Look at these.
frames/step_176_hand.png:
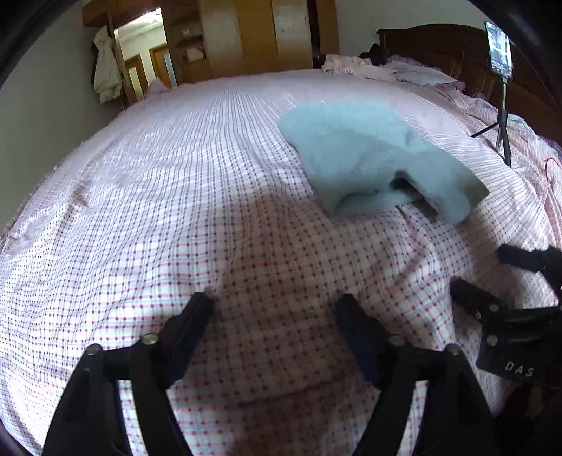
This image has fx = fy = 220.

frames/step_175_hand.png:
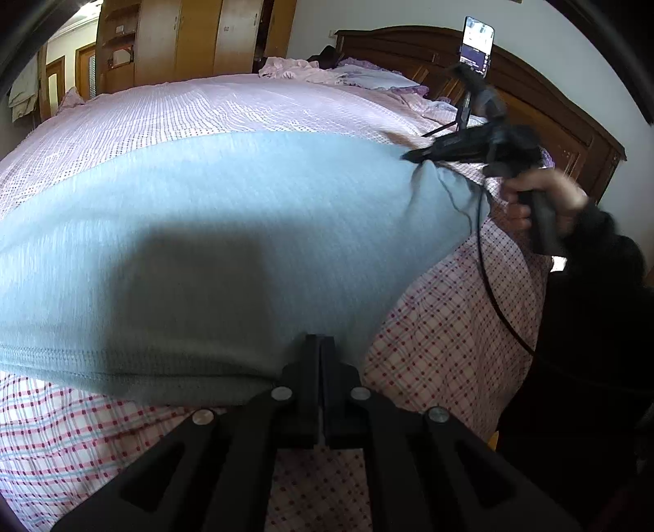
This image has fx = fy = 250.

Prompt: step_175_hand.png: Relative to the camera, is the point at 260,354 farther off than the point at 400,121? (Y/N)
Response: N

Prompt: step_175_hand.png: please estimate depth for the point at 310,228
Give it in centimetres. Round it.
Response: Estimated at 16 centimetres.

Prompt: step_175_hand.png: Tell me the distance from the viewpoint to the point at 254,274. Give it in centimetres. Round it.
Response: About 13 centimetres from the camera.

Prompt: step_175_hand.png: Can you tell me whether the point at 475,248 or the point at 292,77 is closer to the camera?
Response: That would be the point at 475,248.

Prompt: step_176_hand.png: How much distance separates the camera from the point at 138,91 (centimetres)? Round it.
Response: Approximately 178 centimetres.

